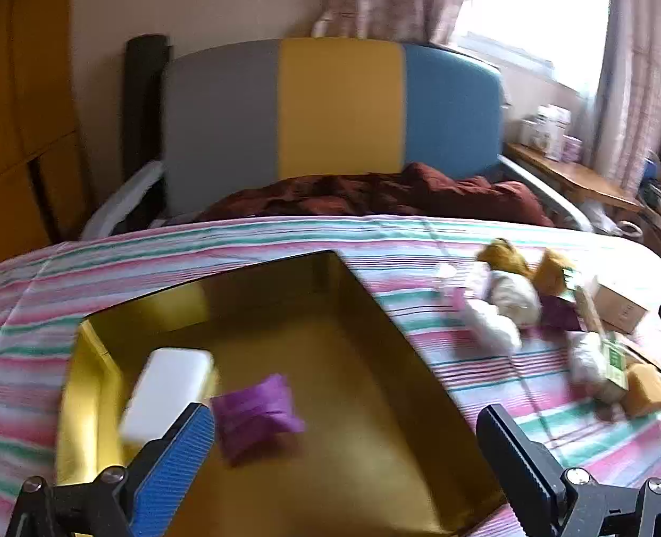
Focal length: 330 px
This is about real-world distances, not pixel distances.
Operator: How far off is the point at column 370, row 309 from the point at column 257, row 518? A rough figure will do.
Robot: about 0.19 metres
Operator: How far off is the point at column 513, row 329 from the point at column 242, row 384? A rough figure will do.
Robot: about 0.25 metres
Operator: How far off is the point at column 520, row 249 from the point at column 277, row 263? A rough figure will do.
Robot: about 0.39 metres
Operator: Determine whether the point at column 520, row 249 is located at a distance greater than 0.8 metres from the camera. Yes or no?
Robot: no
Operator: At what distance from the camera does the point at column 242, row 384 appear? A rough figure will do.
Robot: about 0.25 metres
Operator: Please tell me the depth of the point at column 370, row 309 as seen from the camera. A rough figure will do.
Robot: about 0.27 metres
